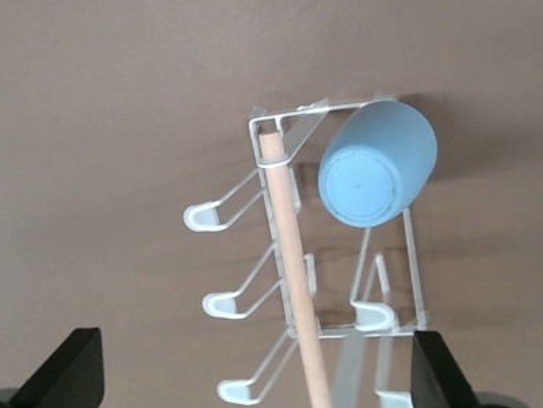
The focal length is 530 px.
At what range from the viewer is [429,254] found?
0.485 meters

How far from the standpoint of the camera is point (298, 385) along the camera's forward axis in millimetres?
577

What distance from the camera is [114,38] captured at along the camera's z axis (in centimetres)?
49.4

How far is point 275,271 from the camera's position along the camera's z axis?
0.536 m

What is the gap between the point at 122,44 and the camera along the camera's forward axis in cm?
49.4

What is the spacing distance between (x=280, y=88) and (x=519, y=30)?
20.3 centimetres

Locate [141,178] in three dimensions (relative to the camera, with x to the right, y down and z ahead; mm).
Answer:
(-132, -27, 538)

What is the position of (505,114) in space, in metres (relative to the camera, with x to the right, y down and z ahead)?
(0.195, -0.074, 0.424)

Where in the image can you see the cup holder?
[297,281]

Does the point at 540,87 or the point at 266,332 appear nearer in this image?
the point at 540,87

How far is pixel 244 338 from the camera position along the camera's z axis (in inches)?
22.60

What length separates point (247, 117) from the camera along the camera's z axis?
1.594ft

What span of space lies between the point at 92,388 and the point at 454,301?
411 mm

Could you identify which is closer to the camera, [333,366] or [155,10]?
[155,10]

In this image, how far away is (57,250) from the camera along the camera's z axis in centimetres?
59.8

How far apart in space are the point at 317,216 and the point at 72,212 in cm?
26.8

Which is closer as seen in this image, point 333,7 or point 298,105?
point 333,7

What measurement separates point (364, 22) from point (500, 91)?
12.6 cm
